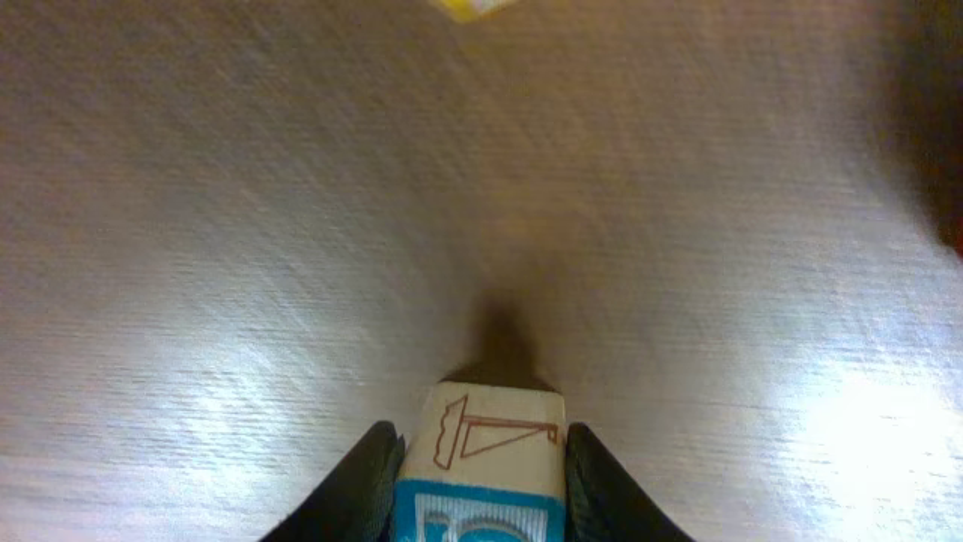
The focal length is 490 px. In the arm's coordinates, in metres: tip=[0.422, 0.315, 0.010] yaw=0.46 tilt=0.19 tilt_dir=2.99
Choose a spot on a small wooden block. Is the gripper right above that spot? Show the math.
Small wooden block: at (479, 488)
Where the gripper would land: (476, 448)
Error right in the picture ≈ 0.002 m
Error up in the picture ≈ 0.002 m
Picture right, in the arm's axes = (cos(yaw), sin(yaw)) = (cos(0.46), sin(0.46)) = (0.896, 0.444)
Picture up, in the arm's axes = (-sin(yaw), cos(yaw)) = (-0.444, 0.896)
Move = error right * picture right + error up * picture up = 0.002 * (0.896, 0.444) + 0.002 * (-0.444, 0.896) = (0.001, 0.003) m
Goal = tip + move = (0.422, 0.315) + (0.001, 0.003) = (0.423, 0.318) m
Distance to move = sqrt(0.001^2 + 0.003^2) = 0.003 m
Lined up (within 0.02 m)? 0.003 < 0.02, so yes
